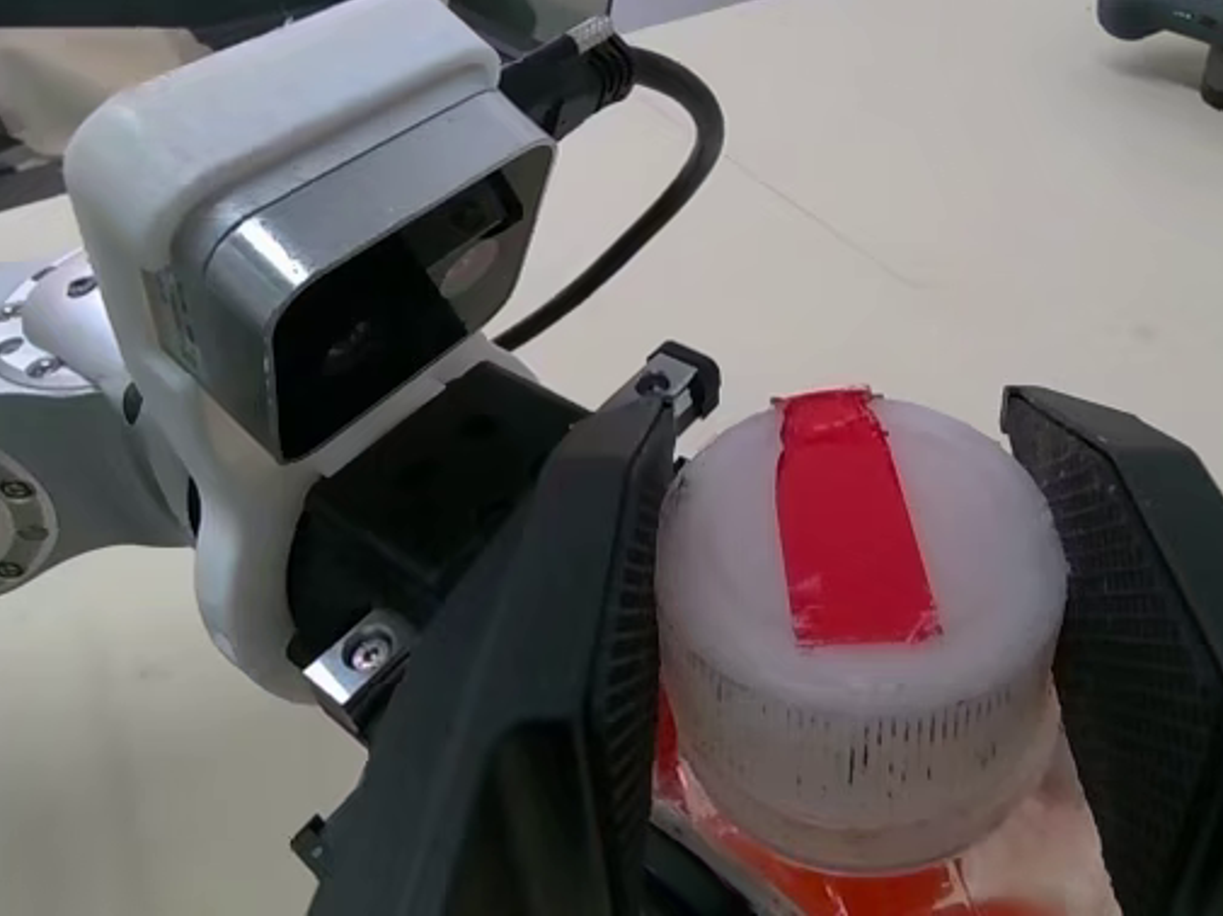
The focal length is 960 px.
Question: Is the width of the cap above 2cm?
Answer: yes

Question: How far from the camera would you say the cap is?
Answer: roughly 7.5cm

